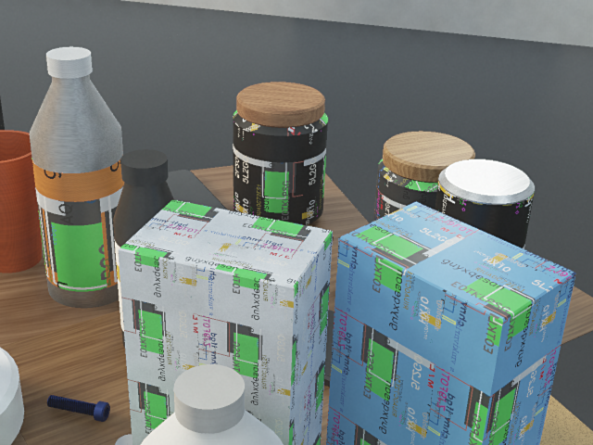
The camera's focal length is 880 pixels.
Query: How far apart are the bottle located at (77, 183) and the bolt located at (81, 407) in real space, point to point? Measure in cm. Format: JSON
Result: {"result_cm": 16.0}
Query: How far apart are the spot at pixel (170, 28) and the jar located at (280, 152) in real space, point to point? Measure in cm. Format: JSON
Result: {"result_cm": 336.0}
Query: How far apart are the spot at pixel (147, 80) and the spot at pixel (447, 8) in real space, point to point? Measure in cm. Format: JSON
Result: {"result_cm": 147.5}
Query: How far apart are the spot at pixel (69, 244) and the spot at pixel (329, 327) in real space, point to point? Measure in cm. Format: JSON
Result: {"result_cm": 20.1}
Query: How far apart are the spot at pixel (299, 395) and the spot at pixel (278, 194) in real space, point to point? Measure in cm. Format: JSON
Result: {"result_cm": 33.7}
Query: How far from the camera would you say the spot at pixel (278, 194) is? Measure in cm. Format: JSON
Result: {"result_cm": 76.2}
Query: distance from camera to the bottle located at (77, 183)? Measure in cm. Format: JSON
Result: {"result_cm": 62.1}
